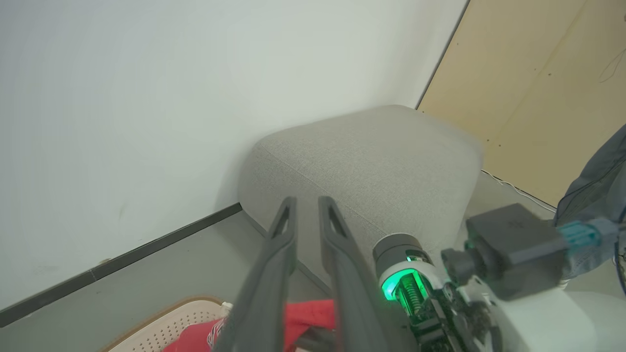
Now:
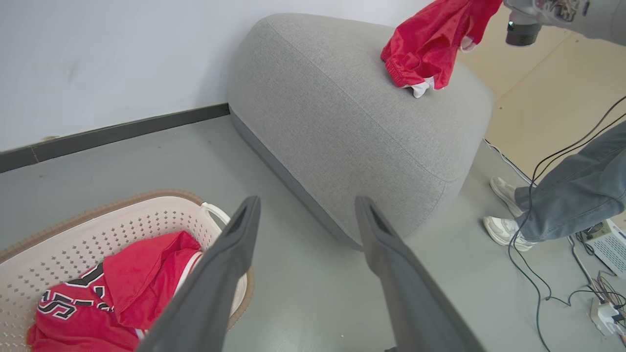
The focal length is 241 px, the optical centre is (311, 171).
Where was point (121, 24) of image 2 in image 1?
[156, 173]
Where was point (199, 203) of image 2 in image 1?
[220, 303]
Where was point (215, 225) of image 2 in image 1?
hidden
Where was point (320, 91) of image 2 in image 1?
[306, 192]
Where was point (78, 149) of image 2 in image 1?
[126, 265]
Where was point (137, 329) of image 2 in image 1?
out of view
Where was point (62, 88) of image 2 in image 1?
[116, 224]
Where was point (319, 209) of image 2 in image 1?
[327, 288]
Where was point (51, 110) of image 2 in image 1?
[107, 241]
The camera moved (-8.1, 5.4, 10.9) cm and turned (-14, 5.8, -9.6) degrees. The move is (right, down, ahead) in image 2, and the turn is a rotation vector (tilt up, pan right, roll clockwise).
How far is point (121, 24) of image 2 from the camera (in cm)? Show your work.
Same point in image 1: (156, 173)
Lens distortion: too large to triangulate
Depth by eye: about 36.6 cm
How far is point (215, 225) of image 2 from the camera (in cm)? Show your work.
Same point in image 1: hidden, so can't triangulate
Depth by eye: about 38.6 cm
